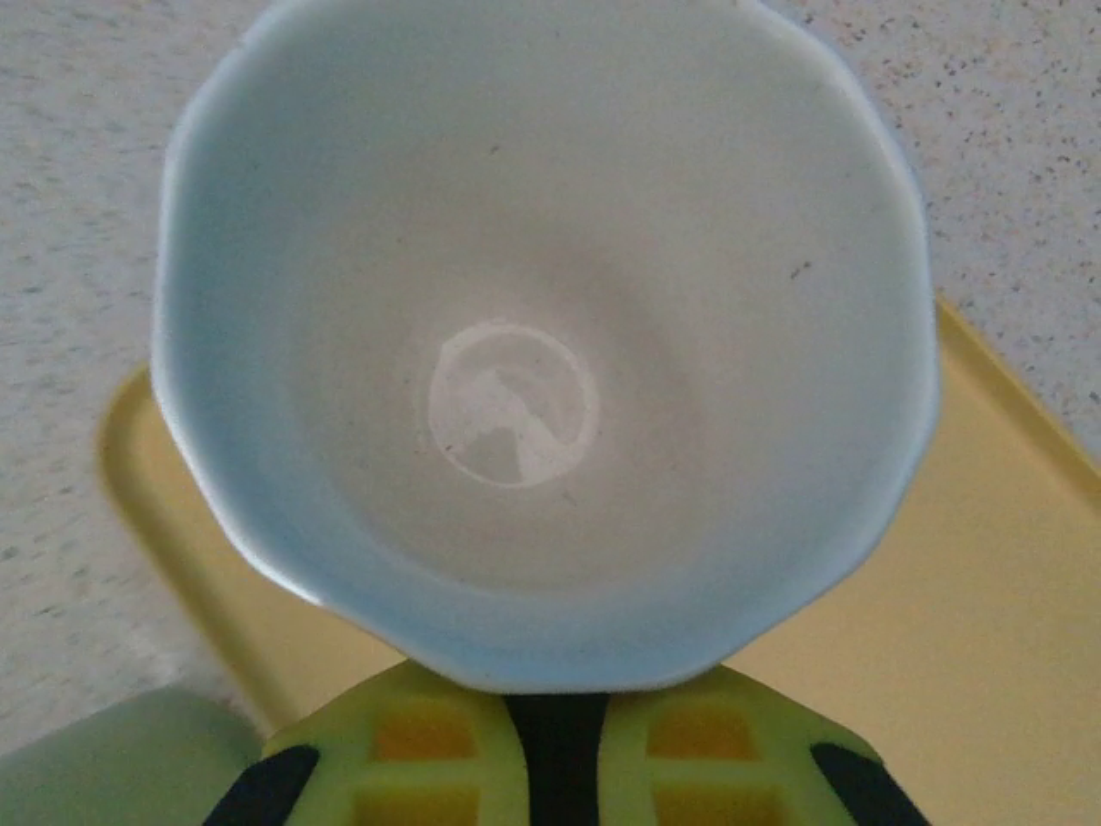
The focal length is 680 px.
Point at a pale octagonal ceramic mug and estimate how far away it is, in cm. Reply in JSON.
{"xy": [544, 336], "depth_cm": 14.5}
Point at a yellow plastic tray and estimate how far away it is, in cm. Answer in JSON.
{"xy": [953, 653], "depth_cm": 22.7}
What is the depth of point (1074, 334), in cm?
24.8
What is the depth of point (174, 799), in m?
0.177
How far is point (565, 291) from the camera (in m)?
0.133
